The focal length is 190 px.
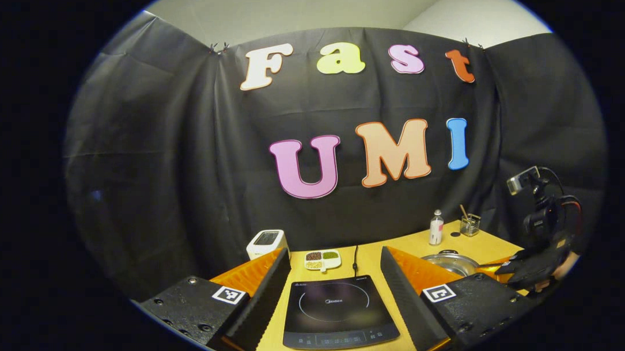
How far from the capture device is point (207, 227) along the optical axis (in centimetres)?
74.3

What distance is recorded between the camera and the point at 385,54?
0.635m

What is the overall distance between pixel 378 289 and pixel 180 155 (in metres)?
0.951

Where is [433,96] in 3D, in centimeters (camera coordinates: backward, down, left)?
(-63.9, -41.1, -55.0)

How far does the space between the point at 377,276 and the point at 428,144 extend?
652 millimetres

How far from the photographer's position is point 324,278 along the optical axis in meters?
0.577

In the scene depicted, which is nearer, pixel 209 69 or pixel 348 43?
pixel 348 43

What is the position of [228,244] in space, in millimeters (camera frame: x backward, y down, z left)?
(-798, 392, 430)

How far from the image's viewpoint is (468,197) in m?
0.705

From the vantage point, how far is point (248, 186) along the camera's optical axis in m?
0.825

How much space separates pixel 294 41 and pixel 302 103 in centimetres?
43.6

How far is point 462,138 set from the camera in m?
0.655

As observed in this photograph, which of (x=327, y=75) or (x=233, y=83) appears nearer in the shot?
(x=327, y=75)

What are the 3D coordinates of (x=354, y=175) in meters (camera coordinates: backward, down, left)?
(-0.732, -0.001, -0.170)

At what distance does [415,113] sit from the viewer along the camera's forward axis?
66.0 cm

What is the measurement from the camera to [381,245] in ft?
2.415

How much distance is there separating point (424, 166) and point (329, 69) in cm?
64.5

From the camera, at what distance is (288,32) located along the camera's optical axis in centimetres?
70.3

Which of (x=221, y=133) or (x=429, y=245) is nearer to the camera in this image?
(x=429, y=245)

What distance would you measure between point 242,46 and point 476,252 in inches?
64.45

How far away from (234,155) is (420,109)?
88.5cm
